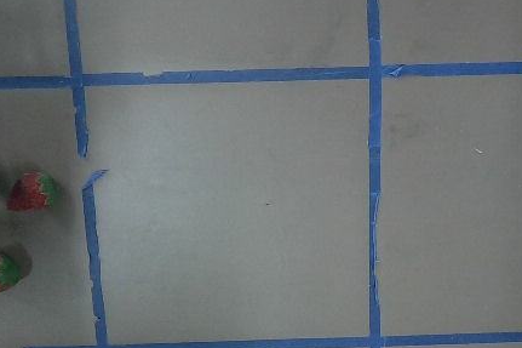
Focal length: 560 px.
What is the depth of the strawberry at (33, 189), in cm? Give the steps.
Physical size ≈ 2.9 cm
Endpoints: (33, 172), (33, 209)
Apparent size = 209 − 172 = 37 px
Depth = focal length × physical size / apparent size = 560 × 2.9 / 37 = 43.9 cm
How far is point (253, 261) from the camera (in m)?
0.49
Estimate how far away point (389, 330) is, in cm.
50.9
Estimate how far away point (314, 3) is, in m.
0.45
